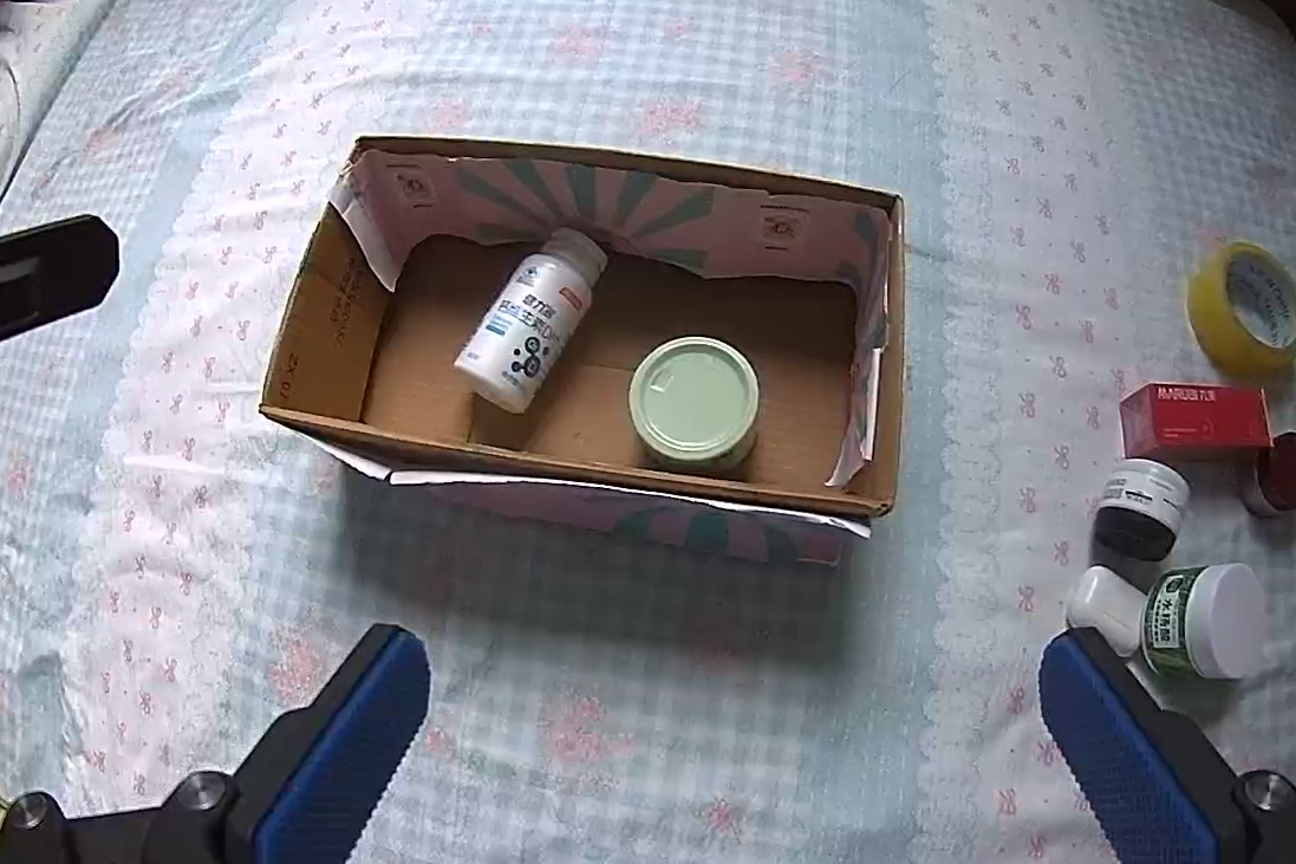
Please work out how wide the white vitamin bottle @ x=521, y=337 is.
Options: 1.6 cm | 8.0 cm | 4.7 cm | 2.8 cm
4.7 cm
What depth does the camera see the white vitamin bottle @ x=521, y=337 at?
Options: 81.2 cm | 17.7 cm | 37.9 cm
37.9 cm
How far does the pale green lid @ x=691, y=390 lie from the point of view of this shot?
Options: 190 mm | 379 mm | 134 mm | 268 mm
379 mm
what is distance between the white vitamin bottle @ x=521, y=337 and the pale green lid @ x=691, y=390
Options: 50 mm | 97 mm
97 mm
